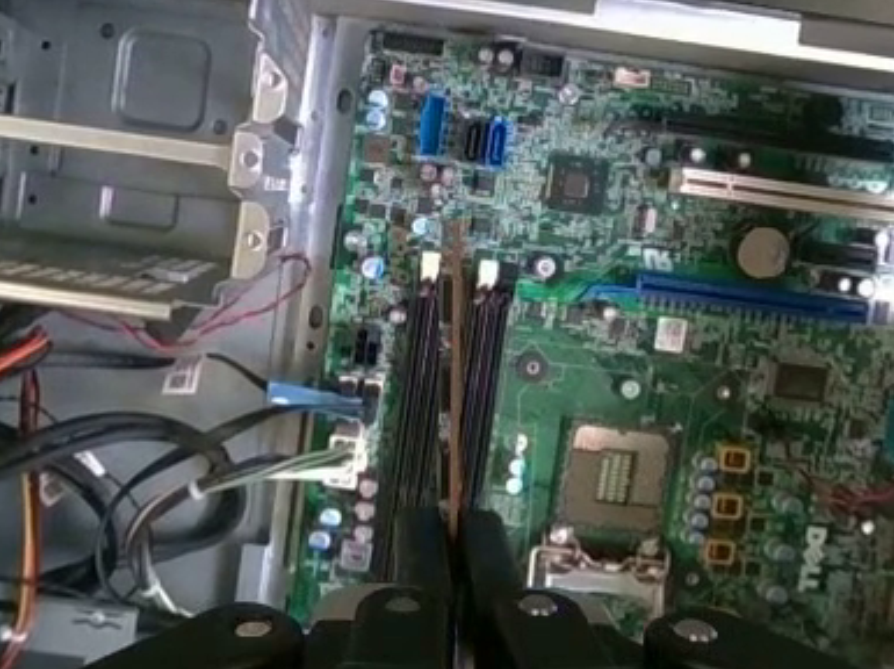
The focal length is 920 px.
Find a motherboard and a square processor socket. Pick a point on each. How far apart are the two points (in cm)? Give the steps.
Motherboard: at (704, 268), depth ≈ 35.1 cm
Square processor socket: at (611, 491), depth ≈ 35.5 cm
Offset in the image plane ≈ 9.3 cm
Depth offset = 35.5 - 35.1 = 0.4 cm
Straight-line distance = sqrt(offset in the image plane^2 + depth offset^2) = sqrt(9.3^2 + 0.4^2) = 9.3 cm
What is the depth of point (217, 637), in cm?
9.9
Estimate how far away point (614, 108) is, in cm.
34.5
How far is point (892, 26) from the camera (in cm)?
19.2
